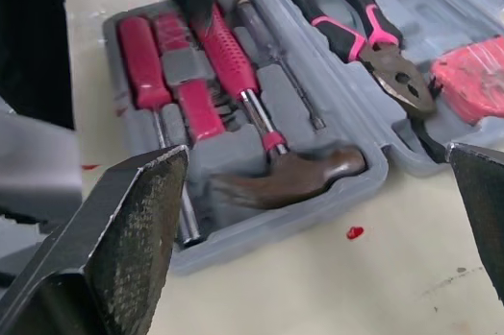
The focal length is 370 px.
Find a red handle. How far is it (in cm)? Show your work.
Position in the image: (141, 58)
Edge pixels: (127, 68), (159, 59)
Size in the image = √((159 - 127)² + (68 - 59)²) = 33 px
Physical size ≈ 2.0 cm
Depth = focal length · physical size / size in the image = 370 · 2.0 / 33 = 22.4 cm
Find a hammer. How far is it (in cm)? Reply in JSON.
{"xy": [295, 179], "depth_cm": 17.7}
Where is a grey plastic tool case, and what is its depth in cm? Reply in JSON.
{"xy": [439, 16], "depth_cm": 27.2}
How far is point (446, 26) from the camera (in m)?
0.264
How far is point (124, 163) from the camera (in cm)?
7.5
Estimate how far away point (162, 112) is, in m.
0.214
